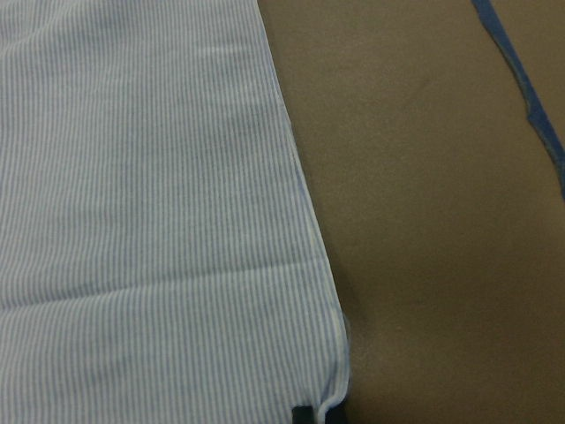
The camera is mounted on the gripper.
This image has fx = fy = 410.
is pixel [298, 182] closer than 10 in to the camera Yep
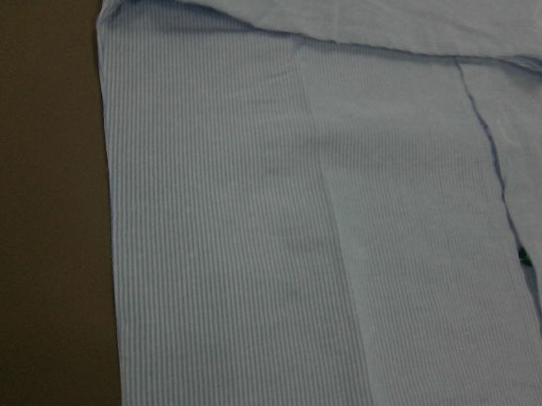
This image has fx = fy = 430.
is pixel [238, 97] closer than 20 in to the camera Yep
